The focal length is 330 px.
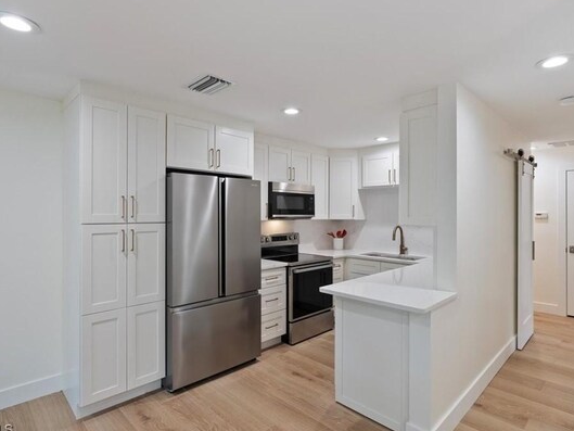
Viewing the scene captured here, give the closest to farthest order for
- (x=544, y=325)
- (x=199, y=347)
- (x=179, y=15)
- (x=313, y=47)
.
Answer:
(x=179, y=15) → (x=313, y=47) → (x=199, y=347) → (x=544, y=325)

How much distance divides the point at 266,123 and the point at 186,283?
1.75m

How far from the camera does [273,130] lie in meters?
3.71

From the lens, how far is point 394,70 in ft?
6.87

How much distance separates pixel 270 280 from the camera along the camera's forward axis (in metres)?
3.51

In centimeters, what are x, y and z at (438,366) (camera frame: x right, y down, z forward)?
(93, 92, 205)

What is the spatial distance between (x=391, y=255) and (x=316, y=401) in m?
2.51

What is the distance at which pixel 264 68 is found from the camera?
2082 millimetres

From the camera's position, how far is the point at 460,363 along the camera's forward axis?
234cm

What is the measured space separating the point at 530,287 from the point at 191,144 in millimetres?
4018

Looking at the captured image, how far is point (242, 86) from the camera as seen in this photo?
7.78ft

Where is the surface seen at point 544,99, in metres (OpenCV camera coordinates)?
(2.04, -0.92, 2.63)

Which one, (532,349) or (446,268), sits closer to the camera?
(446,268)

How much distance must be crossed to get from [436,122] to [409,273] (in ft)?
4.37

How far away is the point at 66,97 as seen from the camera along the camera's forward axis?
2555 millimetres

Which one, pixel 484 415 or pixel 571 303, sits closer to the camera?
pixel 484 415

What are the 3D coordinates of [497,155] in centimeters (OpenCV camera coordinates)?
(189, -54, 299)

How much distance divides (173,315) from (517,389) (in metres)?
2.84

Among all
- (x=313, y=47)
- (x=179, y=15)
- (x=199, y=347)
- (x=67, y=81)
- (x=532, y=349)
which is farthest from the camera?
(x=532, y=349)

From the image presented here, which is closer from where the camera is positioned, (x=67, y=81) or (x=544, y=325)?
(x=67, y=81)

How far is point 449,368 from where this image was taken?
2.19 metres

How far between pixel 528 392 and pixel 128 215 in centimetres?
343

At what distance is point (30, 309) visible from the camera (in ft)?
8.47
